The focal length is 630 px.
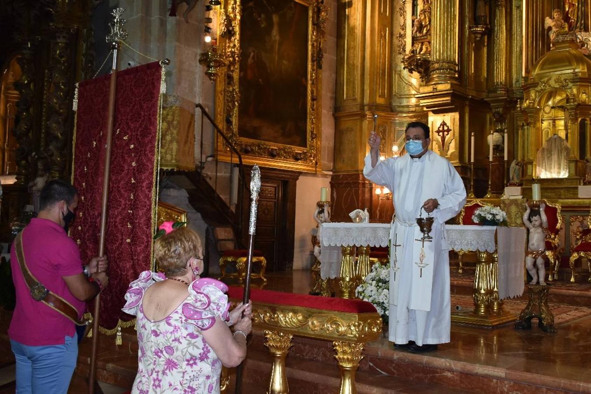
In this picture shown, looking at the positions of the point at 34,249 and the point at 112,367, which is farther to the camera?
the point at 112,367

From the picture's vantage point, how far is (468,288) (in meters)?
9.17

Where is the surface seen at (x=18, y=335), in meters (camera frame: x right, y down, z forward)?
(-1.55, 0.77, 3.50)

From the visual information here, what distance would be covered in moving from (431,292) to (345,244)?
2332mm

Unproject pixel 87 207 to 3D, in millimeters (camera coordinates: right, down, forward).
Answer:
(-1756, 91, 5305)

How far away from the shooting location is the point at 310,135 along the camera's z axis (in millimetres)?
14062

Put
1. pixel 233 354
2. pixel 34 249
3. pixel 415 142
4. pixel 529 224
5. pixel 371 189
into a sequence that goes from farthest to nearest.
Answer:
pixel 371 189
pixel 529 224
pixel 415 142
pixel 34 249
pixel 233 354

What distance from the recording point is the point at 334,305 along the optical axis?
4.43 metres

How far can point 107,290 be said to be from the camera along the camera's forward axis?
519cm

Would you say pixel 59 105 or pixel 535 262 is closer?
pixel 535 262

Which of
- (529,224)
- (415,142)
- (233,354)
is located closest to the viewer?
(233,354)

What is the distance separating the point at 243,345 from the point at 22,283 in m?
1.56

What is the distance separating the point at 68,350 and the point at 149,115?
202cm

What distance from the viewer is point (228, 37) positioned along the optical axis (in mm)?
12039

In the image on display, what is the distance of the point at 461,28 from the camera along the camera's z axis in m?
13.2

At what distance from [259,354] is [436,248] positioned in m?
1.86

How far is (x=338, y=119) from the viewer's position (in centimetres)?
1469

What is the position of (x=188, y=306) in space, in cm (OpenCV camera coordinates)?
(-43, 44, 253)

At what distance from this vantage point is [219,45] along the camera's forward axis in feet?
39.0

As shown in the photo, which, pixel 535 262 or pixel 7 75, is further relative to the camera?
pixel 7 75

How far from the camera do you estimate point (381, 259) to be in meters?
10.1

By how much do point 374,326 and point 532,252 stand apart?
4480mm

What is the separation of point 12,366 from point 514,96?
1093cm
